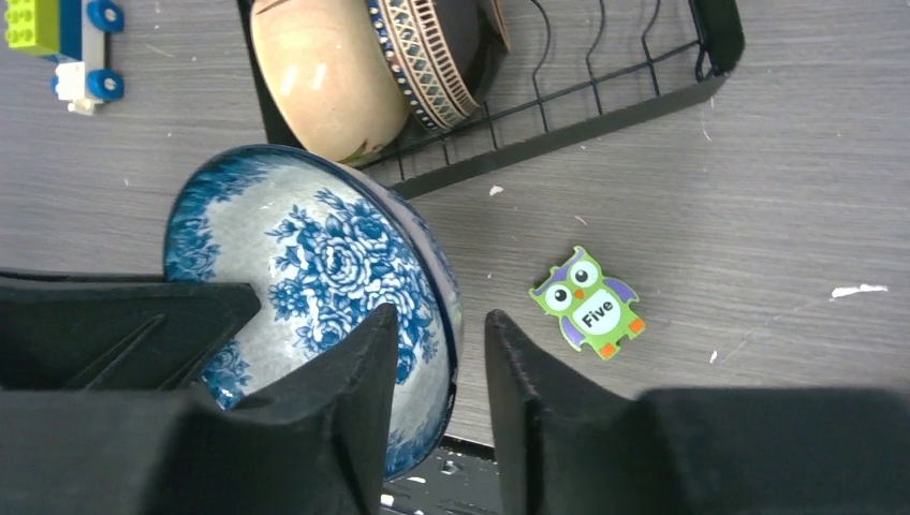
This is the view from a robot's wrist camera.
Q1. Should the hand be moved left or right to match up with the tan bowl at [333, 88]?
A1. left

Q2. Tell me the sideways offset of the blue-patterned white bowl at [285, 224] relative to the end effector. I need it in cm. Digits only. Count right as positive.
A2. -6.0

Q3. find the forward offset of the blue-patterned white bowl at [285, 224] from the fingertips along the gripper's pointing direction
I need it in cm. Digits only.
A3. 4.5

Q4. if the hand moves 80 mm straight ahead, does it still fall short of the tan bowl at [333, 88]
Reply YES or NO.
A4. YES

